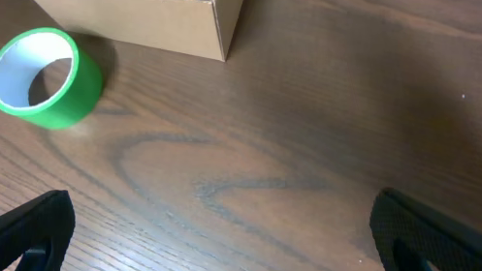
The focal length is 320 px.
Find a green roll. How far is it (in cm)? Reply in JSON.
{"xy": [43, 45], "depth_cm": 31.9}
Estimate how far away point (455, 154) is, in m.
0.27
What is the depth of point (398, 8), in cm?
32.8
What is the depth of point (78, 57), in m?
0.29
